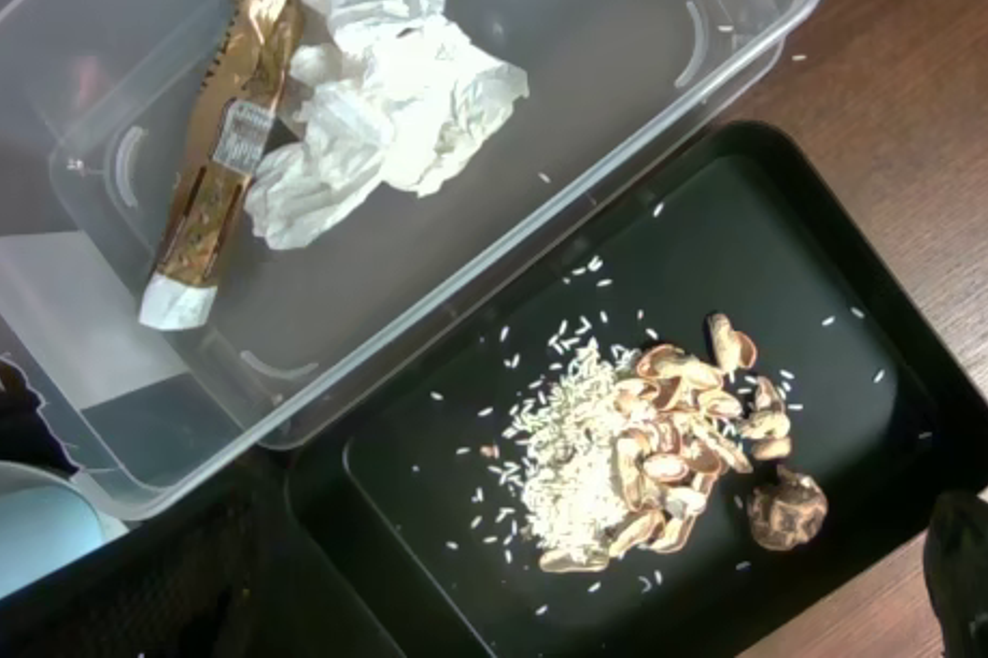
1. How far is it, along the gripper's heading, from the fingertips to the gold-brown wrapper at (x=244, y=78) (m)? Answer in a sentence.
To be level with the gold-brown wrapper at (x=244, y=78), the gripper must still advance 0.237 m.
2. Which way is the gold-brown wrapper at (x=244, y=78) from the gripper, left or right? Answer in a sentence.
Horizontally, the gold-brown wrapper at (x=244, y=78) is offset from the gripper to the left.
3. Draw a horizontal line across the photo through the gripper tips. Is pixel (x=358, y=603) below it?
Yes.
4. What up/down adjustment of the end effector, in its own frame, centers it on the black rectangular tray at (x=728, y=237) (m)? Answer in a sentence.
The gripper's vertical error to the black rectangular tray at (x=728, y=237), expressed in its own frame, is 0.049 m down.
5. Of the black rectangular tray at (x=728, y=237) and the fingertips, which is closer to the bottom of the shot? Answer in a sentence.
The fingertips are closer to the bottom edge than the black rectangular tray at (x=728, y=237).
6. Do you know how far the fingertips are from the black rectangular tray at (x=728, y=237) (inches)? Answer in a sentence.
From the end effector fingertips to the black rectangular tray at (x=728, y=237) it is 9.5 in.
